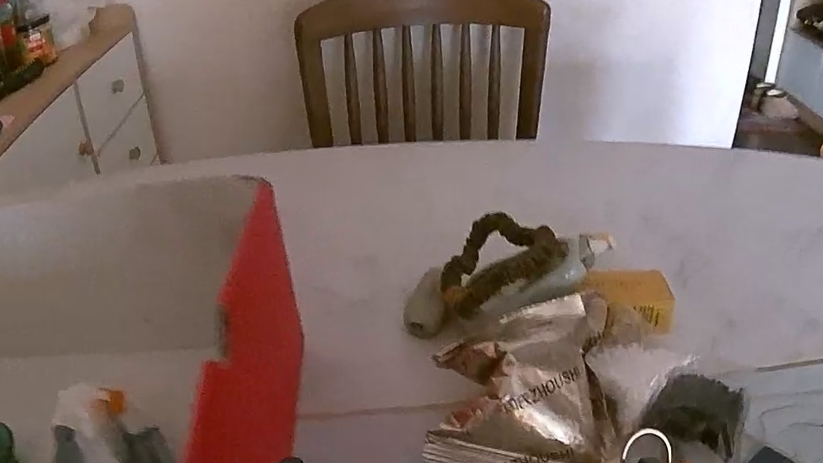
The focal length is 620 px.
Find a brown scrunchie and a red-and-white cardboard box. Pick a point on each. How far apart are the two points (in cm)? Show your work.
Brown scrunchie: pixel (544, 252), depth ≈ 33.0 cm
Red-and-white cardboard box: pixel (158, 293), depth ≈ 31.4 cm
Offset in the image plane ≈ 21.5 cm
Depth offset = 33.0 - 31.4 = 1.6 cm
Total distance = √(offset in the image plane² + depth offset²) = √(21.5² + 1.6²) = 21.6 cm
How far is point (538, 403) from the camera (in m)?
0.277
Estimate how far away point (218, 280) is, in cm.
31.2
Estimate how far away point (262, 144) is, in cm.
117.3
